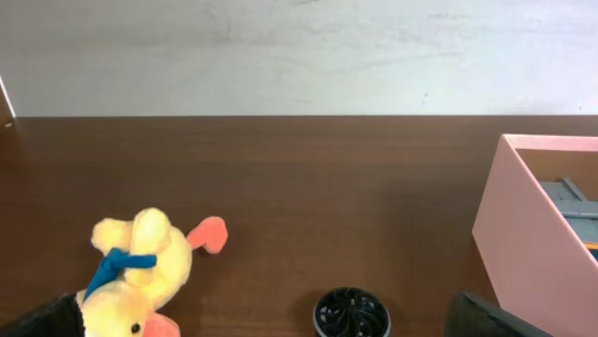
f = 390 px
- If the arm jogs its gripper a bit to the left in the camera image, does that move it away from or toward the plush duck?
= toward
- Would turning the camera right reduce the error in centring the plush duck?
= no
